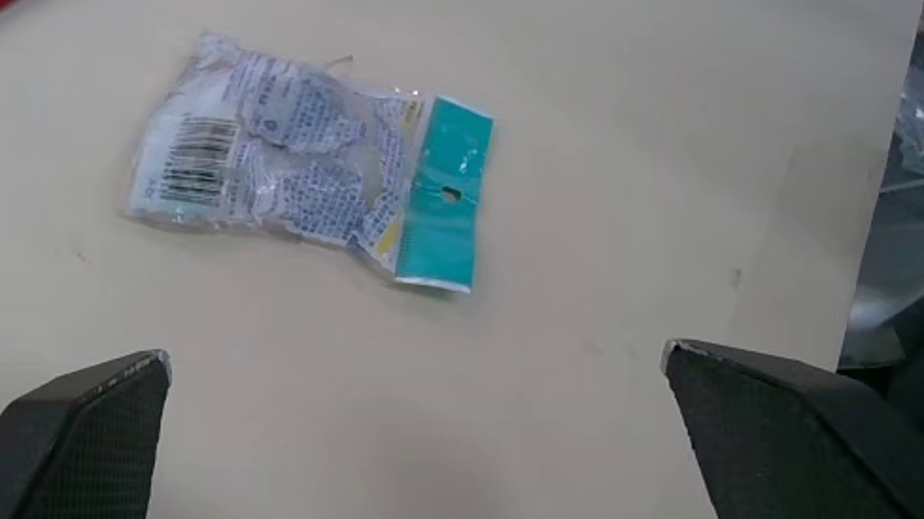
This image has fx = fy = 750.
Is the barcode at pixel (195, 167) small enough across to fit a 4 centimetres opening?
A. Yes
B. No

A

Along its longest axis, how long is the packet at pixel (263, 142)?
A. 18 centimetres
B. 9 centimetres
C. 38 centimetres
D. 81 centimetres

B

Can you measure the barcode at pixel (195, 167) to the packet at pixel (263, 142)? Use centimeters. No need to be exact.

2 centimetres

